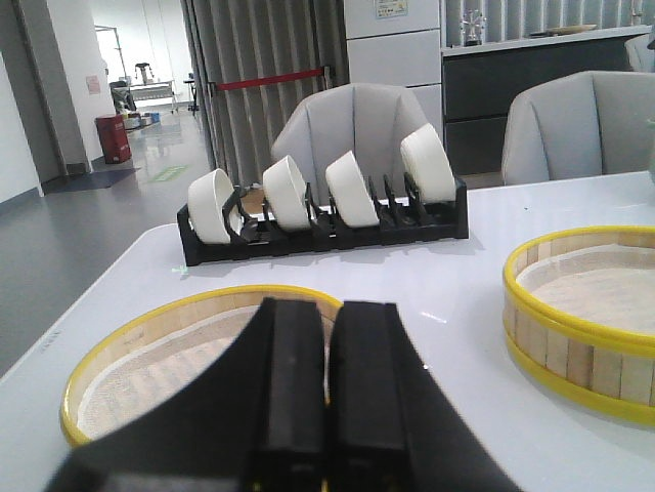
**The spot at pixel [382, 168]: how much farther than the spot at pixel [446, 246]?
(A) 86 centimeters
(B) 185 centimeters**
(A) 86 centimeters

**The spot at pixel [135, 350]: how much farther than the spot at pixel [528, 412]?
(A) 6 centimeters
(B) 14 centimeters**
(A) 6 centimeters

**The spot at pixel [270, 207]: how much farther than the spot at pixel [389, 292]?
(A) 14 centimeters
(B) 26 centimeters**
(A) 14 centimeters

